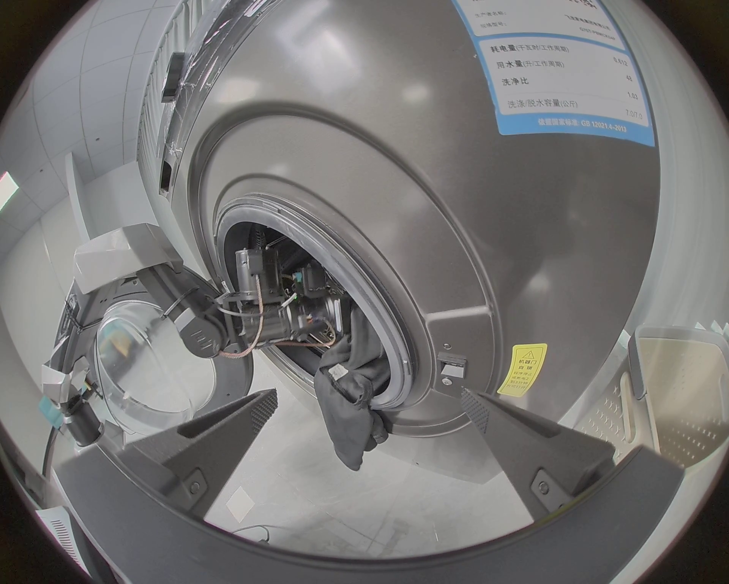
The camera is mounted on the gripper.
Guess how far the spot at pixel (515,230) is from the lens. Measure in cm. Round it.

About 6 cm from the camera.

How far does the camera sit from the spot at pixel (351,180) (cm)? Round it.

About 9 cm.

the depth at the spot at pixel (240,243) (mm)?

256 mm, roughly.

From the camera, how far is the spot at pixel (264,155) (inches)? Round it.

Roughly 4 in from the viewpoint.

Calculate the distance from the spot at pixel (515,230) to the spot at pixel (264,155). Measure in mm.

Best guess: 154 mm.

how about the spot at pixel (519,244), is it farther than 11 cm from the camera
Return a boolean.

False

